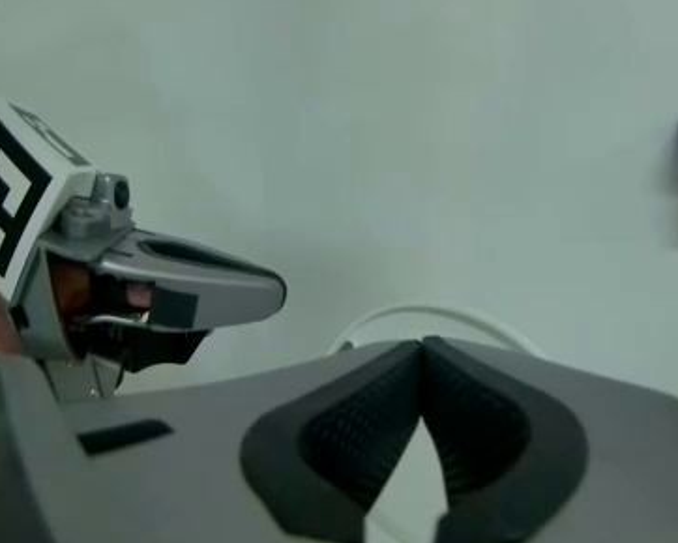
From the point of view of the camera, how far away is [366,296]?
0.701m

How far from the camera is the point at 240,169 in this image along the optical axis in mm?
778

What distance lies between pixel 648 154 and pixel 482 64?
355 millimetres

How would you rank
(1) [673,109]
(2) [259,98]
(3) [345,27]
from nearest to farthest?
(1) [673,109] < (3) [345,27] < (2) [259,98]

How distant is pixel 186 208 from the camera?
2.269ft

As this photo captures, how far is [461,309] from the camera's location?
0.895ft

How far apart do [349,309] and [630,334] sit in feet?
2.050

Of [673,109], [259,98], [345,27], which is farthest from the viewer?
[259,98]

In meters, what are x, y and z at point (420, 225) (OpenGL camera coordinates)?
(0.166, 0.092, -0.562)

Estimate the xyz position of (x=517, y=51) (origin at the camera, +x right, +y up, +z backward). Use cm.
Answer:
(30.9, 39.4, -33.7)

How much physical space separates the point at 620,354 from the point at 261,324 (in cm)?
99.0

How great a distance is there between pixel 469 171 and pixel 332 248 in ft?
1.282

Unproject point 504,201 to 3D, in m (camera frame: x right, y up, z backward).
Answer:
(0.298, 0.119, -0.441)

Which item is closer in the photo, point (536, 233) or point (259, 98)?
point (536, 233)

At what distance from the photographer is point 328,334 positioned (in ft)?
2.684

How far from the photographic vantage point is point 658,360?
1.060 ft

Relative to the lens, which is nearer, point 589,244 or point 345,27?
point 589,244

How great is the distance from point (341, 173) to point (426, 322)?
0.469m

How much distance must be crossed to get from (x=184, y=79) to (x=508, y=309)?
0.893 meters

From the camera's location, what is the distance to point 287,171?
775 millimetres

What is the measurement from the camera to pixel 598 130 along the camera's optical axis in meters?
0.298

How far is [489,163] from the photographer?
438mm

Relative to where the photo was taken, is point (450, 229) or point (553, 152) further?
point (450, 229)
